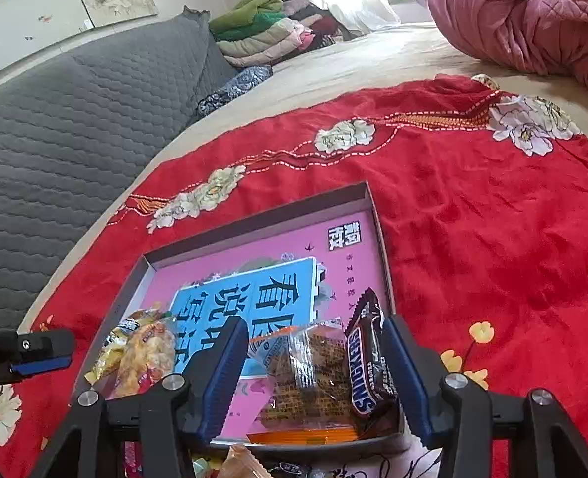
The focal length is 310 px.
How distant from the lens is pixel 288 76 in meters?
1.103

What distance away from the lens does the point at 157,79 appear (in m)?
1.086

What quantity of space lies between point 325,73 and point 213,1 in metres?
1.867

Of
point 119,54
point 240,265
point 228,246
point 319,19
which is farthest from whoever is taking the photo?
point 319,19

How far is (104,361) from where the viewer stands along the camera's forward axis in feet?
0.775

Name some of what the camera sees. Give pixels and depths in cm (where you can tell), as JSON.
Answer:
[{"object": "beige bed", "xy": [400, 54], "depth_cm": 76.6}, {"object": "red floral cloth", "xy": [544, 253], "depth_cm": 16.7}, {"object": "grey padded headboard", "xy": [47, 128]}]

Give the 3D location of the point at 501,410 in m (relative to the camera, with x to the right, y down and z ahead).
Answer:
(0.057, 0.048, 0.060)

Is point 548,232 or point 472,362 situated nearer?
point 472,362

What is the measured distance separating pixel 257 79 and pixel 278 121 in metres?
0.850

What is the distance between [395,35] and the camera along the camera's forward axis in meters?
1.096

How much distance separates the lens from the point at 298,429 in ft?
0.464

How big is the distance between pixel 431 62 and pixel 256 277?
2.318ft

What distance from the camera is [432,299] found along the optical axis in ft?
0.620

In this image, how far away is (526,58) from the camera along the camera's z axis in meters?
0.378

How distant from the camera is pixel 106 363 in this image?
0.237m

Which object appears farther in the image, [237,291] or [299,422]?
[237,291]

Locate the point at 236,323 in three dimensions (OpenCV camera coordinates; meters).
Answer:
(-0.022, 0.031, 0.110)

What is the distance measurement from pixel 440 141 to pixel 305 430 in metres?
0.322
